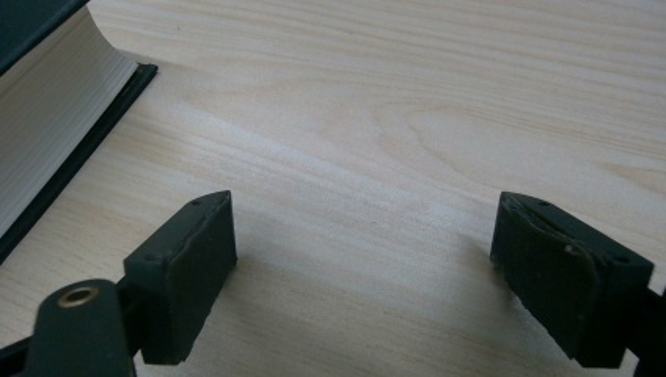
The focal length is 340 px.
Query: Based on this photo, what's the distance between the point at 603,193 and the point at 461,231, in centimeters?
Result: 5.1 cm
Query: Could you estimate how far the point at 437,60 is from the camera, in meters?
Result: 0.143 m
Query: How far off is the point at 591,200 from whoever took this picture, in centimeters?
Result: 11.0 cm
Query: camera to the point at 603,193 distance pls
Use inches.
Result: 4.4 in
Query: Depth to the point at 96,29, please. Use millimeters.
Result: 116 mm
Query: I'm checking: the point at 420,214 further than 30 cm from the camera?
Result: No
